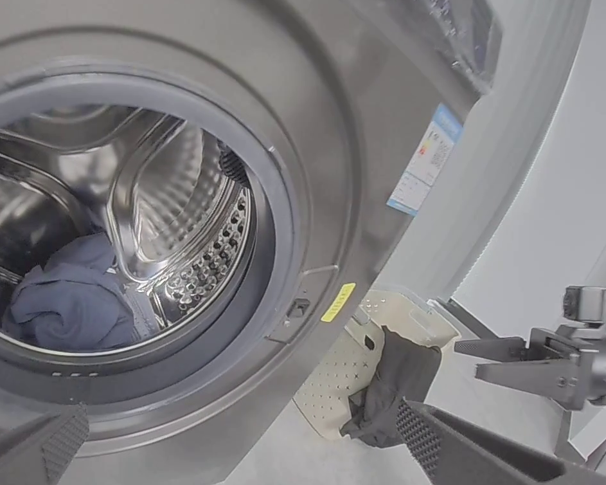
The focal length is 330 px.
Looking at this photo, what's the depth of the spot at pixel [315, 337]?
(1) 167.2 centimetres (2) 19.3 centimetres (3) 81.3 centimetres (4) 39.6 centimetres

4

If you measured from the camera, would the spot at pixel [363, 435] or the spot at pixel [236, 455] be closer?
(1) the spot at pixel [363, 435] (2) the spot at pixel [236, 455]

2

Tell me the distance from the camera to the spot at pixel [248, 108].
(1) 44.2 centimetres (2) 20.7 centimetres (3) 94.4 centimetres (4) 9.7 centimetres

2

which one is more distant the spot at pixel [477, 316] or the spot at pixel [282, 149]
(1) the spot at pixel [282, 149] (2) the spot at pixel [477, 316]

2

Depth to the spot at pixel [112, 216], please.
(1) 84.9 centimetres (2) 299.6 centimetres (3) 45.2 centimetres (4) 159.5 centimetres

3

